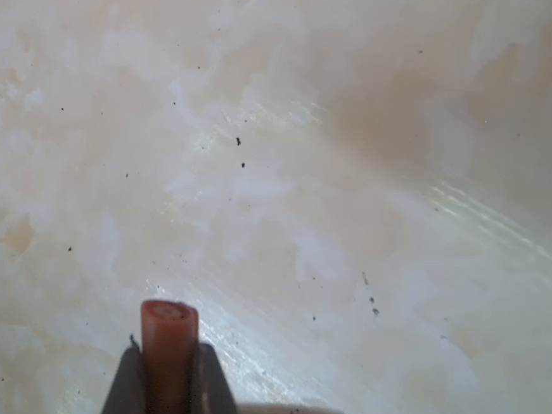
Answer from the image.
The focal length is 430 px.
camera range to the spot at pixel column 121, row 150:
18 centimeters
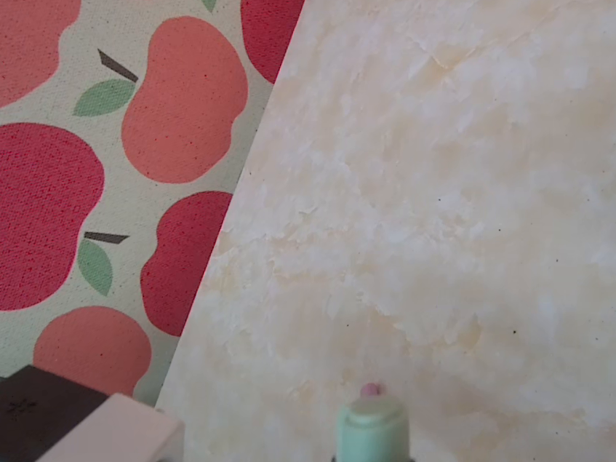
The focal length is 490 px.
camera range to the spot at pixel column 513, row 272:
29 centimeters
